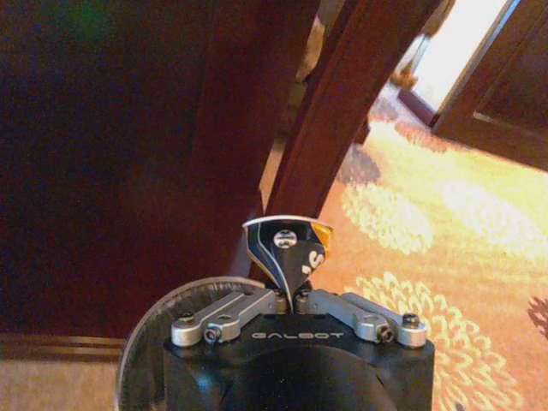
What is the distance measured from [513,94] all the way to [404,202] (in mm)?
1052

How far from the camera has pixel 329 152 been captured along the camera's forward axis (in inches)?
15.67

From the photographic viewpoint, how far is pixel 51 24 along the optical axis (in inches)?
22.35

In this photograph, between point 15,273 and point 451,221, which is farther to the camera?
point 451,221

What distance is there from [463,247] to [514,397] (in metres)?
0.472

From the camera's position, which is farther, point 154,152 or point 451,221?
point 451,221

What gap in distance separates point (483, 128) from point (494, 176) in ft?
1.107

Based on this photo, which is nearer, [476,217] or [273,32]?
[273,32]

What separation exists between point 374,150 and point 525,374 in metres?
0.963

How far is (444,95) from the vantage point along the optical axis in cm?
182.4

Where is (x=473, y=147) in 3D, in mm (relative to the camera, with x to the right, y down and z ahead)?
(1121, -335, 1839)

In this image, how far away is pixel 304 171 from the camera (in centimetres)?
41.4

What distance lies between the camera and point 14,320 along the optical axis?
49.5cm

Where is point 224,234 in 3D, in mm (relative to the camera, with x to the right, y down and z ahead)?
(-102, 58, 747)

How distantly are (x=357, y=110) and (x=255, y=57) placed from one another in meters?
0.366

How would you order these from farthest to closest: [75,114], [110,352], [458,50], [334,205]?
[458,50] → [334,205] → [75,114] → [110,352]

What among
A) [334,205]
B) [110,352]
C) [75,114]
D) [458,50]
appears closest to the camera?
[110,352]

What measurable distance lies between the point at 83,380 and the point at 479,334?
85.7 cm

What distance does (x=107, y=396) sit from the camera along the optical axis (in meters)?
0.518

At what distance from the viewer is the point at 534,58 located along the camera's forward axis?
1.574 m

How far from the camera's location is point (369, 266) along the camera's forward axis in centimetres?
88.9

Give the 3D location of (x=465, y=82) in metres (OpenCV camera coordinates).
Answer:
(0.976, -0.632, 1.669)

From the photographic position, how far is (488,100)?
1699 mm
